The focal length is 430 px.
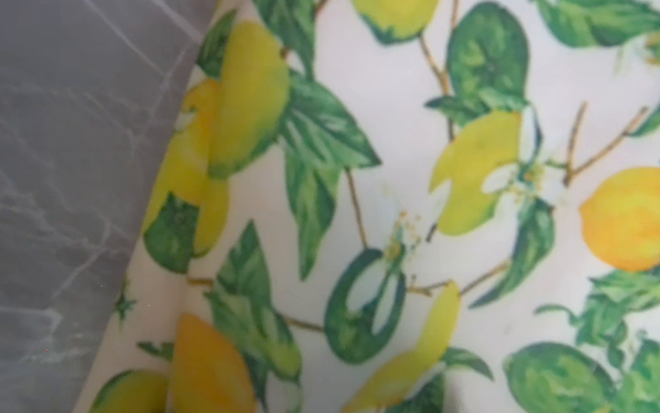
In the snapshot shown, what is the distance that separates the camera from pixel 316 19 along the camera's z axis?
0.066 metres

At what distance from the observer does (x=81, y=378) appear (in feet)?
0.324

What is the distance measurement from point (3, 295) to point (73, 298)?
14 mm

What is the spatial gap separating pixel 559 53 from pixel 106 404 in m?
0.110

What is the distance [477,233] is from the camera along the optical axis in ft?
0.283

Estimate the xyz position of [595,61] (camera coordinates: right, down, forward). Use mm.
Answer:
(49, -25, 81)

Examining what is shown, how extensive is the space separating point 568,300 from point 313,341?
0.191ft

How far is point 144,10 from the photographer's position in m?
0.093

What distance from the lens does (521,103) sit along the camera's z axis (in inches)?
3.13

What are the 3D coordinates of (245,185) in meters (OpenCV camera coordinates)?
(-0.015, -0.003, 0.074)

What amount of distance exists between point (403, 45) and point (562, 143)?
0.039 meters

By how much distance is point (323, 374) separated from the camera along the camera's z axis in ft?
0.263

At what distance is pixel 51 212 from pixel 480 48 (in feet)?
0.305

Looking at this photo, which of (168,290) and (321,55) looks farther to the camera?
(168,290)

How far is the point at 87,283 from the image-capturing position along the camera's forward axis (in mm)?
97

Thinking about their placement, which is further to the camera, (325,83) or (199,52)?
(199,52)

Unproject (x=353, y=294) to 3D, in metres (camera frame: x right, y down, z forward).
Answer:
(0.004, 0.015, 0.079)

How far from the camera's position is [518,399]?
3.98 inches

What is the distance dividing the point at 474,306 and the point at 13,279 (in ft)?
0.329

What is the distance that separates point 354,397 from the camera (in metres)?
0.083

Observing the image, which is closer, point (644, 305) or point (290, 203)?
point (290, 203)
